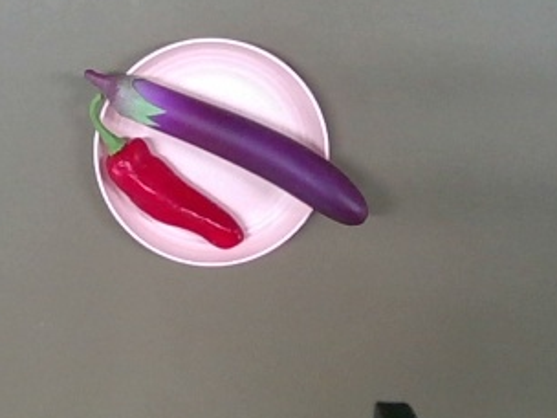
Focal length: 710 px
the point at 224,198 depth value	63.3 centimetres
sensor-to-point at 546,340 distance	70.3 centimetres
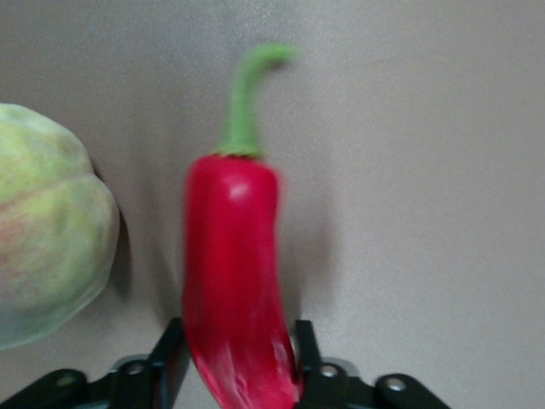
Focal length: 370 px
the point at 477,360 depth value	17.1 centimetres
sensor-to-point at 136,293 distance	15.3 centimetres
